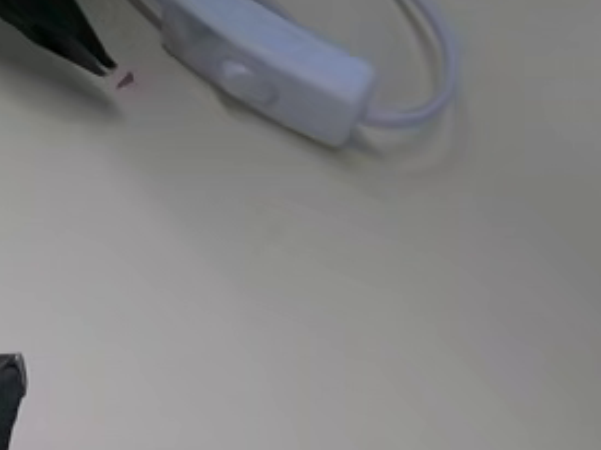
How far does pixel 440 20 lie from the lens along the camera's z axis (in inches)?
11.47

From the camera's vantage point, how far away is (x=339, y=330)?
215mm

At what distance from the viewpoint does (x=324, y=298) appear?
0.220 meters

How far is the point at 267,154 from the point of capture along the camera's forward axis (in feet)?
0.785

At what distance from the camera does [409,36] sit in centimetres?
28.3

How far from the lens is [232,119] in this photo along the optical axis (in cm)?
24.1

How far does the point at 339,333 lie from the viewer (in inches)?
8.45

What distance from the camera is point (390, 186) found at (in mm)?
247

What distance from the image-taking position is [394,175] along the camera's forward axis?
25.0 centimetres
